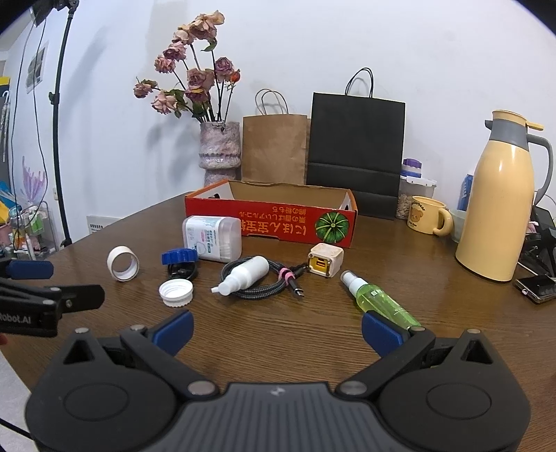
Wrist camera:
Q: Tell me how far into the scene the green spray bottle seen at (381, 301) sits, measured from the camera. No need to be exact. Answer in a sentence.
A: From where the picture was taken, the green spray bottle seen at (381, 301) is about 26 cm away.
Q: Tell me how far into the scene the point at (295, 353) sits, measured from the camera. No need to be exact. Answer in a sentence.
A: From where the picture was taken, the point at (295, 353) is about 23 cm away.
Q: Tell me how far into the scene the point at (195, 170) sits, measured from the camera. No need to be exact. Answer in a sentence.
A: From where the picture was taken, the point at (195, 170) is about 90 cm away.
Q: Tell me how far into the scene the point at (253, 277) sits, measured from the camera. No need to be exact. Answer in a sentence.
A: From where the picture was taken, the point at (253, 277) is about 31 cm away.
